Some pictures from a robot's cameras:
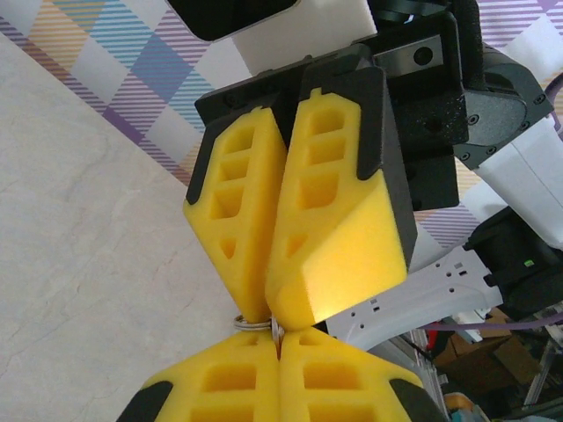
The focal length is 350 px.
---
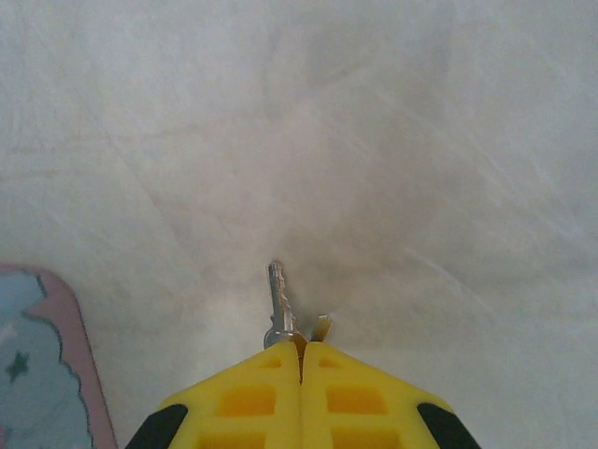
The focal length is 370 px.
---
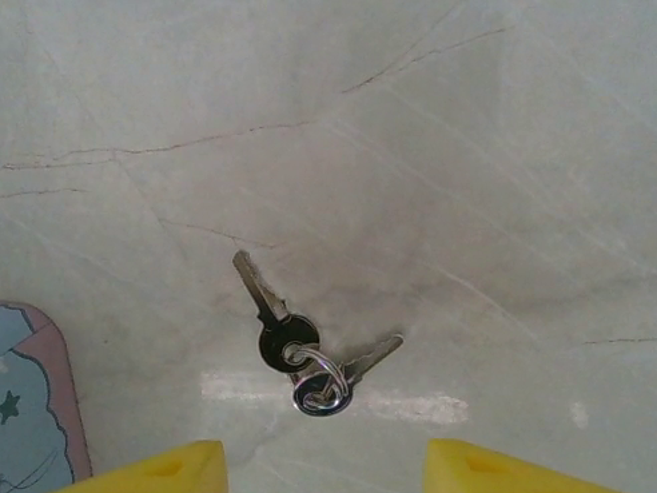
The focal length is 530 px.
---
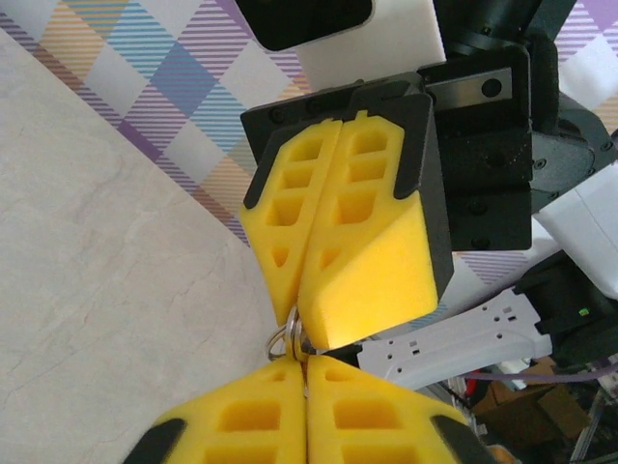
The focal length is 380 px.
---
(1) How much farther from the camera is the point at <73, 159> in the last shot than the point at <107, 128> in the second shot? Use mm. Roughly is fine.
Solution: 433
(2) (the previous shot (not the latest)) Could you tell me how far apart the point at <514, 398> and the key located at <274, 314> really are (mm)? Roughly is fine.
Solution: 58
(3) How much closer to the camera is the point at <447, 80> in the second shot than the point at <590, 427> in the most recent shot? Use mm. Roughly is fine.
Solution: 2774
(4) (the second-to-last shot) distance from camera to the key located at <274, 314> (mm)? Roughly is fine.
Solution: 120
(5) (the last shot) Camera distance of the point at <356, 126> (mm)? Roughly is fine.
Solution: 110
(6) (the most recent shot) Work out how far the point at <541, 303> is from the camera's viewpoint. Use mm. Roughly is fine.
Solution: 386
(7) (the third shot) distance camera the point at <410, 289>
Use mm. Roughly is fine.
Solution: 114
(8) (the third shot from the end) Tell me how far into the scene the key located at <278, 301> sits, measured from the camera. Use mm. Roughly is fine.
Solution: 95
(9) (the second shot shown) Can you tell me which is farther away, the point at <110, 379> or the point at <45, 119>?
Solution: point at <110, 379>
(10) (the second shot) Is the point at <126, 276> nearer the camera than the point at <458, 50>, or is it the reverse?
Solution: point at <458, 50>
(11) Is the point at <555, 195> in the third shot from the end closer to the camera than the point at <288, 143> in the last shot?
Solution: yep
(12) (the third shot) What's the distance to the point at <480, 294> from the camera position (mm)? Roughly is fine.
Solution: 112
